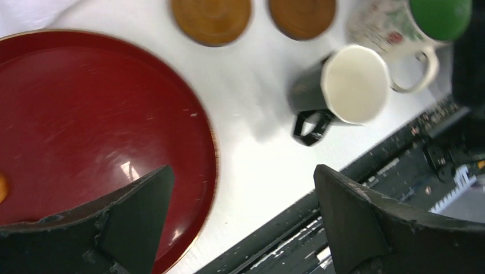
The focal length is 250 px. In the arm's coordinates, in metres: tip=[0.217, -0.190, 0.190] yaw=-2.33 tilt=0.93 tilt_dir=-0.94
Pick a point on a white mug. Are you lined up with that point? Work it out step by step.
White mug: pixel (382, 28)
Where the gripper would land if lowered vertically: (212, 156)
Gap right in the picture ≈ 0.209 m
Gap up in the picture ≈ 0.163 m
Picture right, in the arm's axes = (cos(yaw), sin(yaw)) = (cos(-2.33), sin(-2.33)) = (-0.688, -0.725)
Picture up, in the arm's axes = (-sin(yaw), cos(yaw)) = (0.725, -0.688)
Move = gap right · picture right + gap up · picture up = 0.209 · (-0.688, -0.725) + 0.163 · (0.725, -0.688) = (-0.026, -0.264) m
New position = tip + move = (0.217, -0.190) + (-0.026, -0.264) = (0.191, -0.454) m
Distance to move = √((-0.026)² + (-0.264)²) = 0.265 m
Lined up (within 0.02 m)? 0.265 ≥ 0.02, so no
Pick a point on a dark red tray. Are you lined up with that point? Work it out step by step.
Dark red tray: pixel (103, 117)
Where the gripper would land if lowered vertically: (212, 156)
Gap right in the picture ≈ -0.126 m
Gap up in the picture ≈ 0.047 m
Picture right, in the arm's axes = (cos(yaw), sin(yaw)) = (cos(-2.33), sin(-2.33)) = (-0.688, -0.725)
Picture up, in the arm's axes = (-sin(yaw), cos(yaw)) = (0.725, -0.688)
Move = gap right · picture right + gap up · picture up = -0.126 · (-0.688, -0.725) + 0.047 · (0.725, -0.688) = (0.121, 0.059) m
New position = tip + move = (0.217, -0.190) + (0.121, 0.059) = (0.338, -0.131) m
Distance to move = √(0.121² + 0.059²) = 0.135 m
Lined up (within 0.02 m)? 0.135 ≥ 0.02, so no
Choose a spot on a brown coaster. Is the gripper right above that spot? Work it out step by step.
Brown coaster: pixel (213, 20)
Where the gripper would land if lowered vertically: (212, 156)
Gap right in the picture ≈ 0.001 m
Gap up in the picture ≈ 0.176 m
Picture right, in the arm's axes = (cos(yaw), sin(yaw)) = (cos(-2.33), sin(-2.33)) = (-0.688, -0.725)
Picture up, in the arm's axes = (-sin(yaw), cos(yaw)) = (0.725, -0.688)
Move = gap right · picture right + gap up · picture up = 0.001 · (-0.688, -0.725) + 0.176 · (0.725, -0.688) = (0.127, -0.122) m
New position = tip + move = (0.217, -0.190) + (0.127, -0.122) = (0.344, -0.312) m
Distance to move = √(0.127² + (-0.122)²) = 0.176 m
Lined up (within 0.02 m)? 0.176 ≥ 0.02, so no
